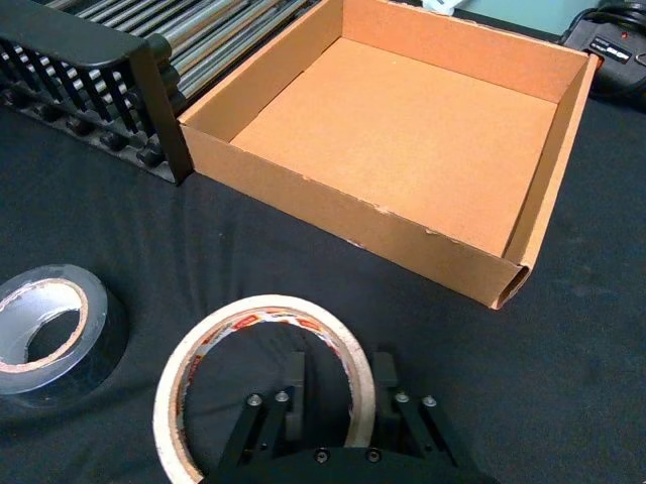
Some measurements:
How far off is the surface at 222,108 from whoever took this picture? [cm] 24.9 cm
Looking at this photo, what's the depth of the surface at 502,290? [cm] 18.6 cm
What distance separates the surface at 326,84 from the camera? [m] 0.309 m
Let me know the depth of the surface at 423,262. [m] 0.201 m
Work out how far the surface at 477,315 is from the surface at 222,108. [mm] 193 mm
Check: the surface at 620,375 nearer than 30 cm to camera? yes
